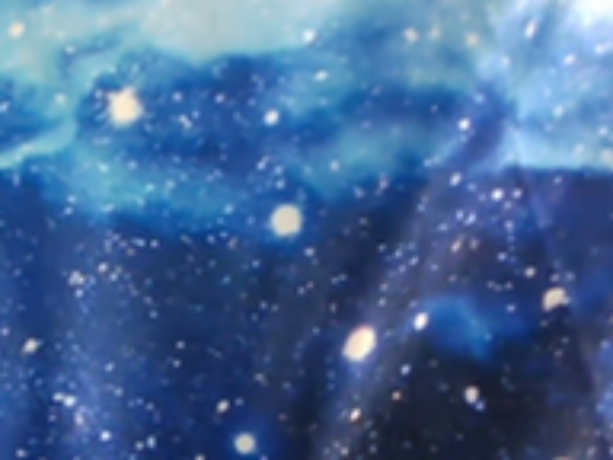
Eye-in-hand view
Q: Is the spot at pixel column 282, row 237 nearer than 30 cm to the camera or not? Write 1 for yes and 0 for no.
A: 0
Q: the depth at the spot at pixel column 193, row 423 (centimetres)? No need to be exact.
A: 38
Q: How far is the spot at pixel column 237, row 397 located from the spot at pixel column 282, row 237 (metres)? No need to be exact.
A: 0.04
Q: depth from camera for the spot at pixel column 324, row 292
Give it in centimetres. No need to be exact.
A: 38
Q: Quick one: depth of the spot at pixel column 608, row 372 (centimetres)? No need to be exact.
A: 41
